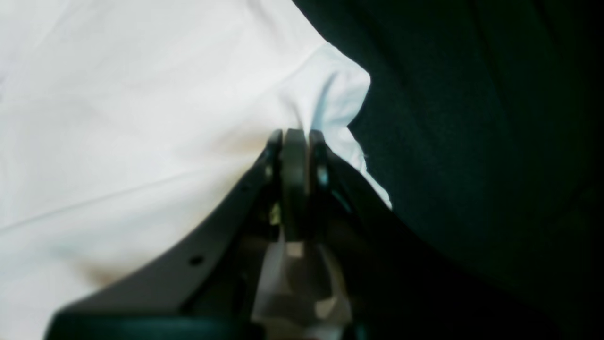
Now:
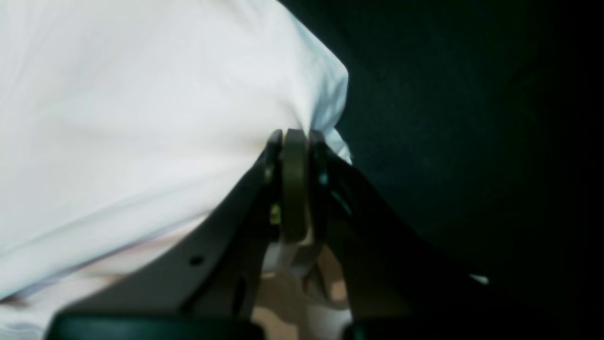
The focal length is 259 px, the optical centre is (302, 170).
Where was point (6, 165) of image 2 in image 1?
[48, 210]
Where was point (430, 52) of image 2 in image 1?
[499, 156]
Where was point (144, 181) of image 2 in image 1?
hidden
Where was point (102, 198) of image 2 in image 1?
hidden
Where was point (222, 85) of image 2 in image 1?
hidden
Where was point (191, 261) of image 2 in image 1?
on the gripper
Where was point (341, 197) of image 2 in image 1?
on the gripper
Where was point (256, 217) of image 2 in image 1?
on the gripper
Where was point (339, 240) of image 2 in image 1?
on the gripper
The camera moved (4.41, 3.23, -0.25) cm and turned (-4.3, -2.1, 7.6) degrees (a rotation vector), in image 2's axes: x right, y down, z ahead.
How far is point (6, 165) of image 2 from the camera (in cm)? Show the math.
In image 1: (48, 210)
Lens distortion: too large to triangulate
Depth by eye ≈ 15.1 cm
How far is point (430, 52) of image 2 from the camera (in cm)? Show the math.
In image 1: (499, 156)
Lens distortion: small
Without the rotation = (499, 156) rotated by (4.3, 2.1, -7.6) degrees = (512, 108)
Disparity in x = 512 - 430 = 82 px
Pixels from centre = 512 - 302 = 210 px
Depth = (focal length · move right - pixels from centre · move ahead) / disparity = (259 · 4.41 - 210 · (-0.25)) / 82 = (1142.19 - (-52.5)) / 82 = 1194.69 / 82 = 14.6 cm
